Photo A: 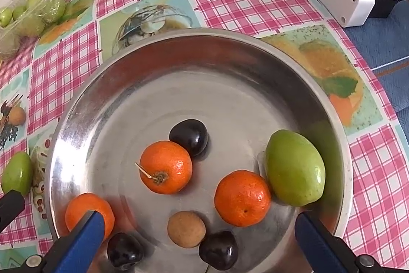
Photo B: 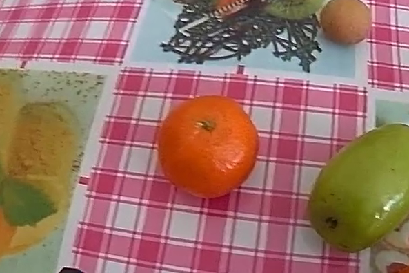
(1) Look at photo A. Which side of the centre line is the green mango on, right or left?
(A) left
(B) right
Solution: A
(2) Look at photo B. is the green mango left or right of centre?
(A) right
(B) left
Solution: A
